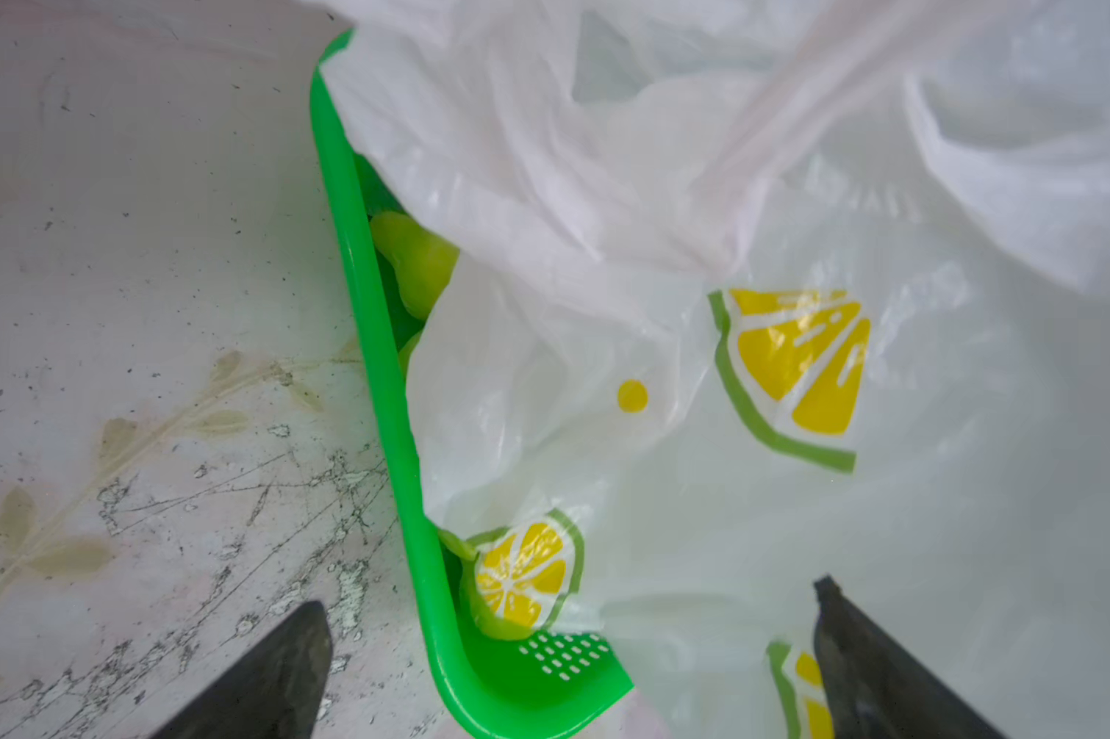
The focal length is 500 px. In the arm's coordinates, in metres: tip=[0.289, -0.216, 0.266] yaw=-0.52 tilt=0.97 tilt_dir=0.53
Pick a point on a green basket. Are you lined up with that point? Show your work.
Green basket: pixel (522, 692)
Going straight down, the gripper lands at: (320, 564)
Error right in the picture ≈ 0.090 m
Error up in the picture ≈ -0.058 m
Picture right, in the arm's axes = (cos(yaw), sin(yaw)) = (cos(-0.52), sin(-0.52)) = (0.868, -0.497)
Picture up, in the arm's axes = (-sin(yaw), cos(yaw)) = (0.497, 0.868)
Move = error right × picture right + error up × picture up = 0.090 × (0.868, -0.497) + (-0.058) × (0.497, 0.868) = (0.049, -0.095) m
Goal = tip + move = (0.289, -0.216) + (0.049, -0.095) = (0.338, -0.311) m
Length of the move = √(0.049² + (-0.095)²) = 0.107 m
Lined up (within 0.02 m)? 0.107 ≥ 0.02, so no
